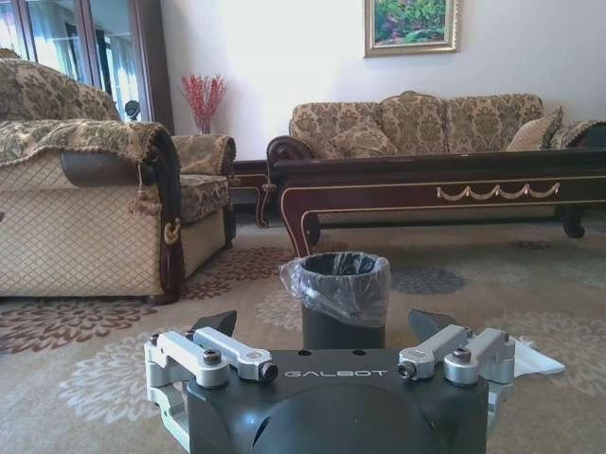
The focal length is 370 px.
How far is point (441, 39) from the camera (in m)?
3.223
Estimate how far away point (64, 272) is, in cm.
136.7
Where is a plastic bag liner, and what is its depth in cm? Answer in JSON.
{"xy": [344, 286], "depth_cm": 84.7}
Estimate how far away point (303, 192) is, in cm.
147.6
